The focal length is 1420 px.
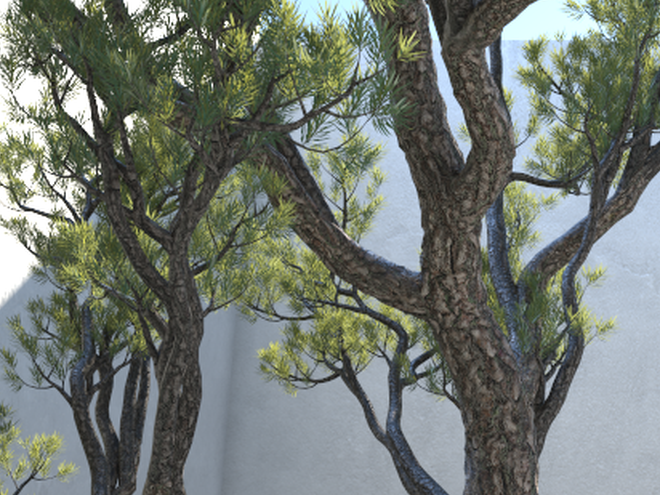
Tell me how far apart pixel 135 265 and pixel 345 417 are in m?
3.51

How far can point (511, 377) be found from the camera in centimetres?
226

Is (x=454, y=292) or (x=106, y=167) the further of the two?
(x=454, y=292)

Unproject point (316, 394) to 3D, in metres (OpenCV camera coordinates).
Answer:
(-0.05, 0.56, 5.41)

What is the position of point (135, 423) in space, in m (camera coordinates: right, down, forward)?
(-0.38, 0.35, 2.84)

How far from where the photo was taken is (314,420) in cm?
539

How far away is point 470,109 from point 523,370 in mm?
525

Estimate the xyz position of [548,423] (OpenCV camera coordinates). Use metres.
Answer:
(0.37, 0.29, 2.36)

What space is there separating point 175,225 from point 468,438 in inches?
25.2

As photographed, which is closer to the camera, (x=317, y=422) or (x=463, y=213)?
(x=463, y=213)

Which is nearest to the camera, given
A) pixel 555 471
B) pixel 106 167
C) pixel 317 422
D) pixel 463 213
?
pixel 106 167

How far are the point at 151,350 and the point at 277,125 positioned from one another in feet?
1.83

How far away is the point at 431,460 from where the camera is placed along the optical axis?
17.1ft

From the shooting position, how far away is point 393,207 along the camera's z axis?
5.45 metres

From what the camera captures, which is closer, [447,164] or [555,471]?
[447,164]

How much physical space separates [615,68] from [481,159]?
54 cm

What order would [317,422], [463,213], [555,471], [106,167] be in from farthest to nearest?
[317,422] > [555,471] > [463,213] > [106,167]

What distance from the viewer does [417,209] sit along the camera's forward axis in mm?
5422

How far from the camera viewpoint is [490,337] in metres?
2.27

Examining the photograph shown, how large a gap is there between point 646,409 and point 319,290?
215cm

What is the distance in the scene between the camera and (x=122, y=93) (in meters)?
1.83

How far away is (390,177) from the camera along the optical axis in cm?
548

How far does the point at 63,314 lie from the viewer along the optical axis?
2.91m
